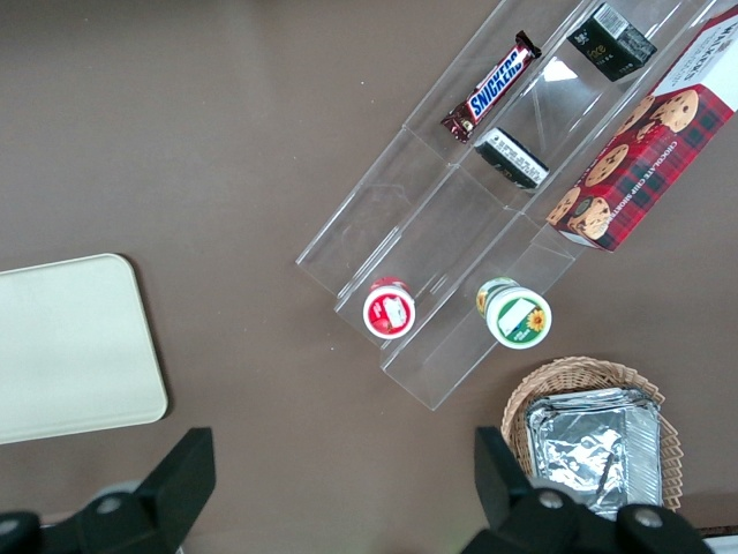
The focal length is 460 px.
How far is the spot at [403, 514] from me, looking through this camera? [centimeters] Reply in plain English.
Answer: From the look of it, the spot at [403, 514] is 69.3 centimeters from the camera.
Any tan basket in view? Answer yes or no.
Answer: Yes.
